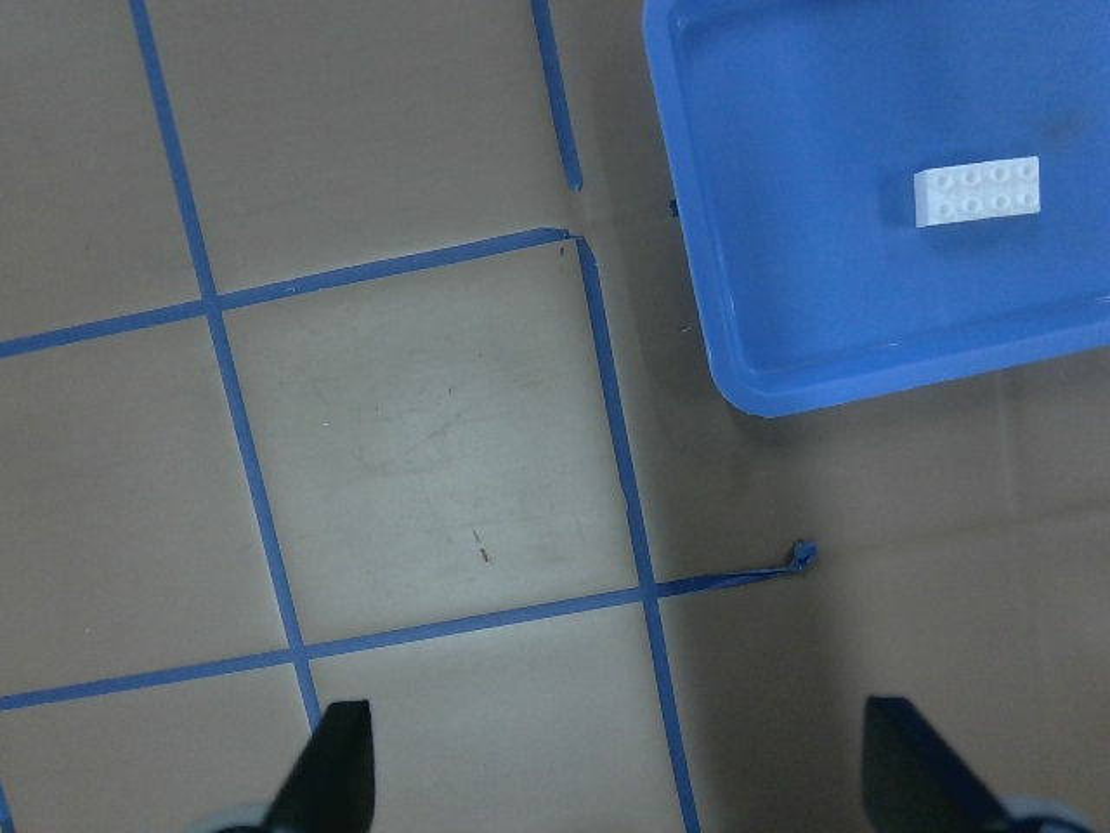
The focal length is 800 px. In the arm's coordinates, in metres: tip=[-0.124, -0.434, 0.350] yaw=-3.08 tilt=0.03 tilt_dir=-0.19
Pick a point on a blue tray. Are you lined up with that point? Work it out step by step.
Blue tray: at (803, 108)
Where the gripper would land: (600, 449)
Error right in the image ≈ 0.124 m
Error up in the image ≈ 0.206 m
Image right, in the arm's axes = (cos(yaw), sin(yaw)) = (cos(-3.08), sin(-3.08)) = (-0.998, -0.062)
Image up, in the arm's axes = (-sin(yaw), cos(yaw)) = (0.062, -0.998)
Move = error right * image right + error up * image up = 0.124 * (-0.998, -0.062) + 0.206 * (0.062, -0.998) = (-0.111, -0.213) m
Target = tip + move = (-0.124, -0.434) + (-0.111, -0.213) = (-0.235, -0.647) m
Length of the move = sqrt((-0.111)^2 + (-0.213)^2) = 0.240 m
Lined up (within 0.02 m)? 0.240 >= 0.02, so no
